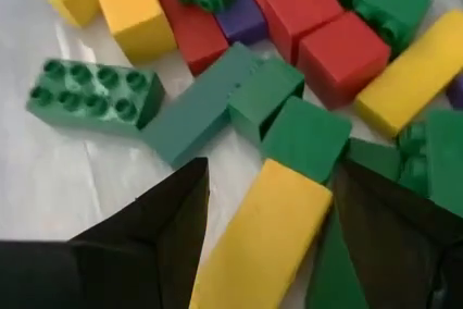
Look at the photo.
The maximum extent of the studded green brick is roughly 66 mm.
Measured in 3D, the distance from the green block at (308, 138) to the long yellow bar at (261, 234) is 43 mm.
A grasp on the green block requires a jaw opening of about 30 mm.
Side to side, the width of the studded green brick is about 34 mm.
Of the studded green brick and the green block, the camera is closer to the green block.
